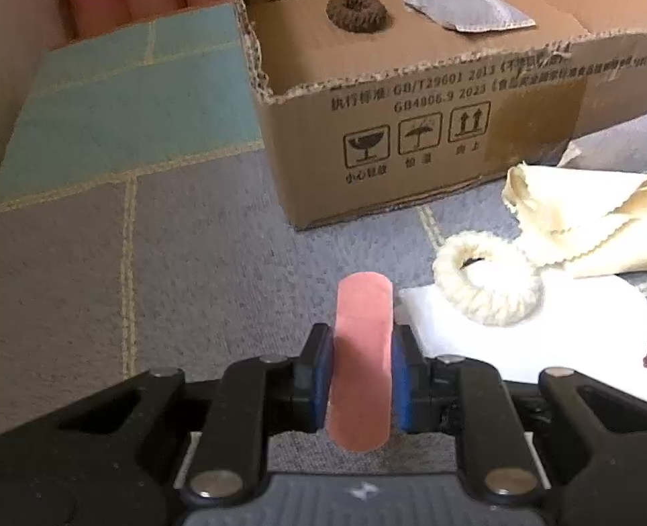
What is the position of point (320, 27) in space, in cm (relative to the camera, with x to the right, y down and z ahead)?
(-0.4, -16.9, 33.4)

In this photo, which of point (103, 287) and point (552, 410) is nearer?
point (552, 410)

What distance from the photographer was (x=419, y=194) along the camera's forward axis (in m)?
0.239

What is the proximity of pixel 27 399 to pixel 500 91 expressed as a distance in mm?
254

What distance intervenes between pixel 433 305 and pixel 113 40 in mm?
357

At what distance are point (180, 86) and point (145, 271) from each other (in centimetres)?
15.7

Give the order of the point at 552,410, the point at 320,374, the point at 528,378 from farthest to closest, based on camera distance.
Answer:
the point at 528,378
the point at 320,374
the point at 552,410

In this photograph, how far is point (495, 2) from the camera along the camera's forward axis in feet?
0.992

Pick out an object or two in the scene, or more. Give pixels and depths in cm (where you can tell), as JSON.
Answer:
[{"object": "pink strip", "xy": [362, 358], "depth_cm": 15.7}, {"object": "cardboard box", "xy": [464, 116], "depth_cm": 20.6}, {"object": "brown hair ring", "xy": [358, 12]}, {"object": "grey patchwork cover", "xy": [53, 304], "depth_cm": 22.4}, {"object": "grey sachet", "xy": [467, 10], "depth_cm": 29.6}]

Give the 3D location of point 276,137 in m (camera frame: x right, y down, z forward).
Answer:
(-0.019, -0.048, 0.189)

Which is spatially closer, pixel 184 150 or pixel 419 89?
pixel 419 89

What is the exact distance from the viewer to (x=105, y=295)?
22.5 cm

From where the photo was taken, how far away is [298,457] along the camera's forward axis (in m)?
0.176

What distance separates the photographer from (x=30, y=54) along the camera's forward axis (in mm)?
426

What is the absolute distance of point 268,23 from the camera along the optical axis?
13.49 inches

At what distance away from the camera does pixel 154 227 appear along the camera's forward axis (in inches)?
9.78

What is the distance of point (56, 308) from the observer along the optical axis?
22.2 cm

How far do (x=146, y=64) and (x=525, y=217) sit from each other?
0.976 feet
